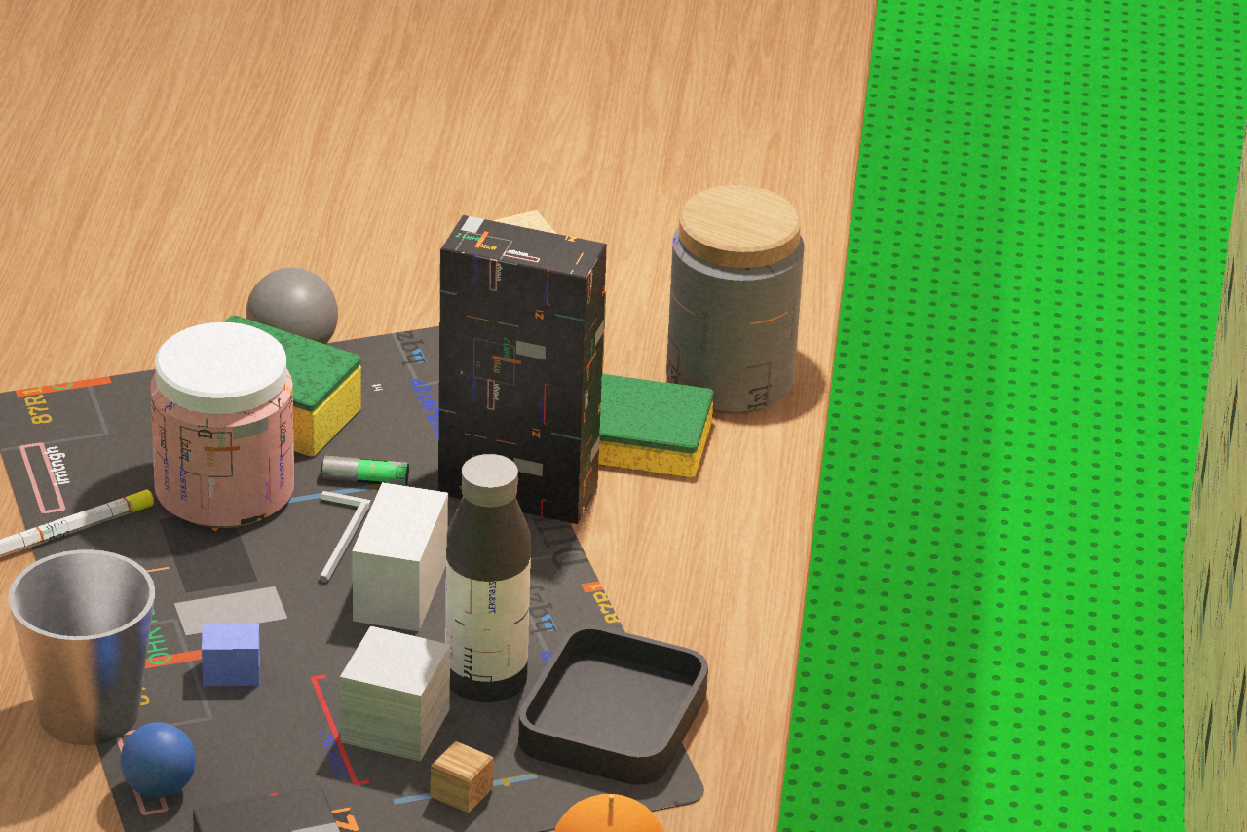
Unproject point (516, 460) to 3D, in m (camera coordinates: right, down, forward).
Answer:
(-0.062, 0.026, 2.283)

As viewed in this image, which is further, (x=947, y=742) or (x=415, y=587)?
(x=947, y=742)

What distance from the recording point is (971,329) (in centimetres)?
368.3

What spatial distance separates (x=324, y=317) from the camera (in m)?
2.40

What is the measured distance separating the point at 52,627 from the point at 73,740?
64 millimetres

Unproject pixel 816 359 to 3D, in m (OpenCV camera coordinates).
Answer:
(0.121, -0.036, 2.446)

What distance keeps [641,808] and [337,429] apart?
1.415 feet

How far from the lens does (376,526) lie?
2206 mm

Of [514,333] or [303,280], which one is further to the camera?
[303,280]

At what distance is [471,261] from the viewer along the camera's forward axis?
7.262 feet

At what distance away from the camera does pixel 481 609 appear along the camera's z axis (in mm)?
2124

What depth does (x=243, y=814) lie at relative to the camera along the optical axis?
6.693 ft

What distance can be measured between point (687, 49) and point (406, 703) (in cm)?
78.9

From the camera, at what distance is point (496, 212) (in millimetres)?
2571

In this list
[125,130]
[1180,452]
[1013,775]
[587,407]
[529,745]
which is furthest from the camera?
[1180,452]

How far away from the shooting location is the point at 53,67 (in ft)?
8.87

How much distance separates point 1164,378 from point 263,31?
3.868 feet
